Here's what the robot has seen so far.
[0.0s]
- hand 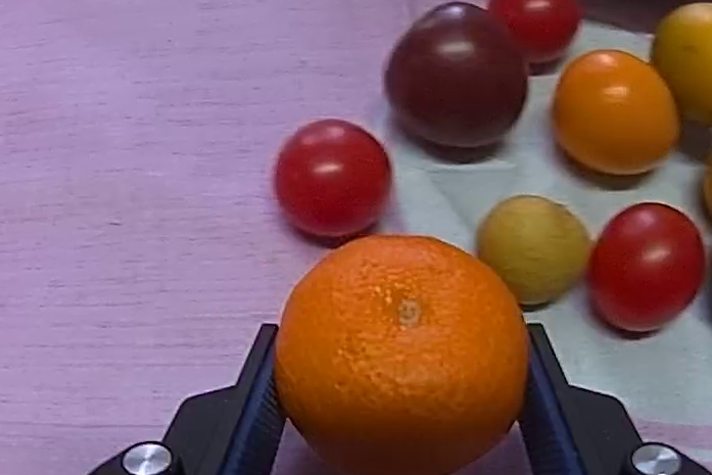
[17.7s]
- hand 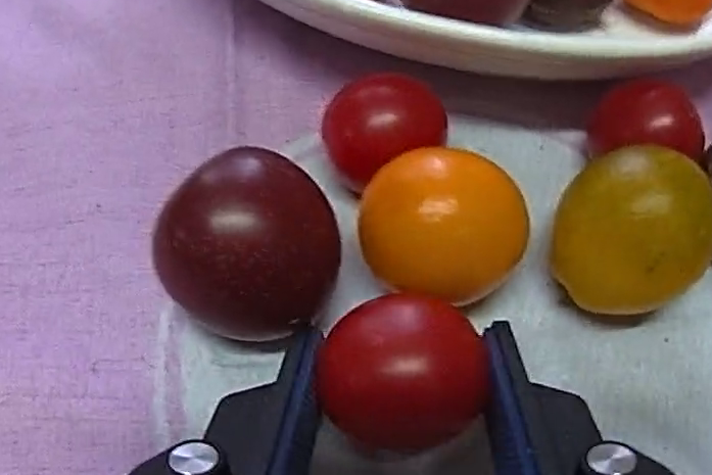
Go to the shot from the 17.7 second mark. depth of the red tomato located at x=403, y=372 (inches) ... 4.1
